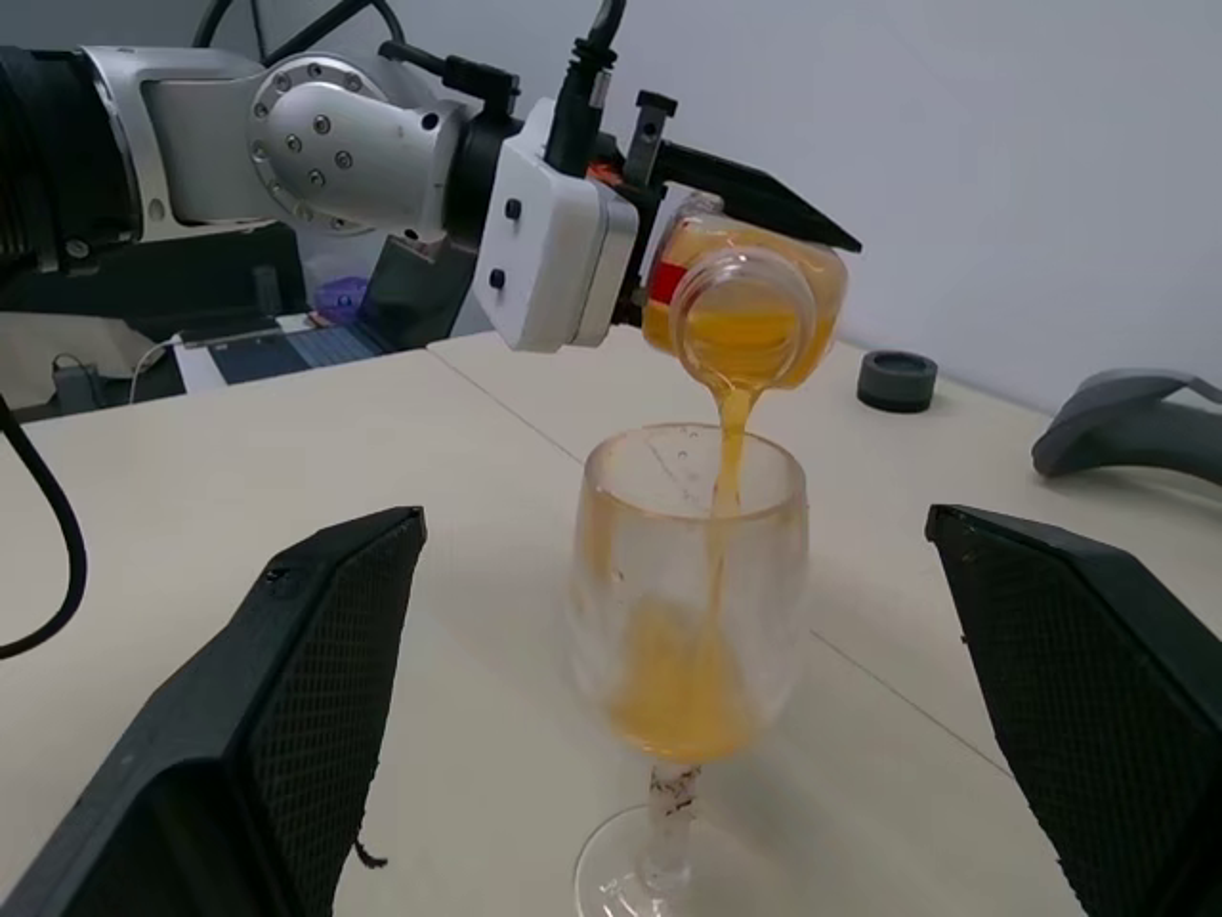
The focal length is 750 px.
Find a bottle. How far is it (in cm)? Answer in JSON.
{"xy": [745, 297], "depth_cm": 20.1}
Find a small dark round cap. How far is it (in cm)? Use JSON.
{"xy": [898, 381], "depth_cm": 64.0}
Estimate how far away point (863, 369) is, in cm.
66.7
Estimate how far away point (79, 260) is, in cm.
23.8
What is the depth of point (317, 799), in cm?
6.7
